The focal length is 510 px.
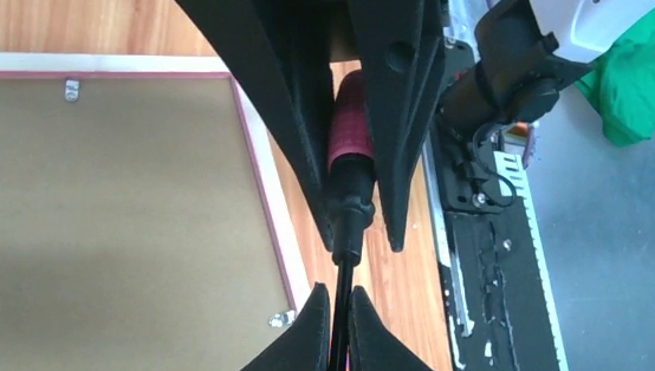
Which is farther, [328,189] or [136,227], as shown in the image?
[136,227]

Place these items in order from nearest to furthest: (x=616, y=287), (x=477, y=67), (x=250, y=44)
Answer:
(x=250, y=44), (x=477, y=67), (x=616, y=287)

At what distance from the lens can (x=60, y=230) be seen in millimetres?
316

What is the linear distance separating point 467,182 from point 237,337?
26.9 centimetres

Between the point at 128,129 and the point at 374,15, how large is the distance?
0.270m

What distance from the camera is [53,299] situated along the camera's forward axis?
299 mm

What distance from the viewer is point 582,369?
0.464 metres

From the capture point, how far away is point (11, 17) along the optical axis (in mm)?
368

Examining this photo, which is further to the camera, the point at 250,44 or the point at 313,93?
the point at 313,93

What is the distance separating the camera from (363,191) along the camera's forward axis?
0.164 metres

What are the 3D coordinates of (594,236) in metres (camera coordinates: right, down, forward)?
(0.293, 0.056, 0.547)

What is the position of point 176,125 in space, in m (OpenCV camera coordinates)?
(-0.109, -0.043, 0.378)

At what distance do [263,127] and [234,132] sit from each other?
0.022m

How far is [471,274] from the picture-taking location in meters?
0.453

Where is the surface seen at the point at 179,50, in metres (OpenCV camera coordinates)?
(-0.117, -0.106, 0.415)

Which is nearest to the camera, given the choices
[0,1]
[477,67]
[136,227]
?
[136,227]

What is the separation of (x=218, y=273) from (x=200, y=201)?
0.053 metres

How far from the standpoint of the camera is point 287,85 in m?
0.160

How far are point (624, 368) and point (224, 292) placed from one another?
1.352 ft

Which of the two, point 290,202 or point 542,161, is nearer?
point 290,202

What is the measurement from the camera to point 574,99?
631 millimetres

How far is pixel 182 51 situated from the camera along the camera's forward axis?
416mm

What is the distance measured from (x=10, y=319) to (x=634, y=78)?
2.329 feet
